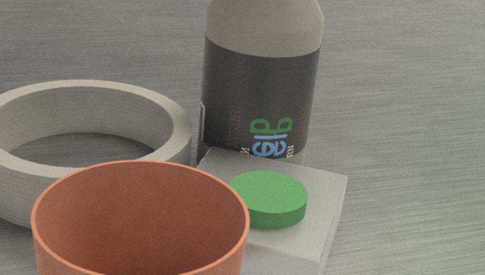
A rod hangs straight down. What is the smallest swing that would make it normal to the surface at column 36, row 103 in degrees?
90 degrees
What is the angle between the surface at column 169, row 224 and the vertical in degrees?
4 degrees
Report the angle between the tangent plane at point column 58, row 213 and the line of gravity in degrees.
4 degrees
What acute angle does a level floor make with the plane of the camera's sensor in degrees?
63 degrees
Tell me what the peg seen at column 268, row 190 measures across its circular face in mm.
29 mm
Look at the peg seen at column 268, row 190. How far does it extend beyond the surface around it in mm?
7 mm
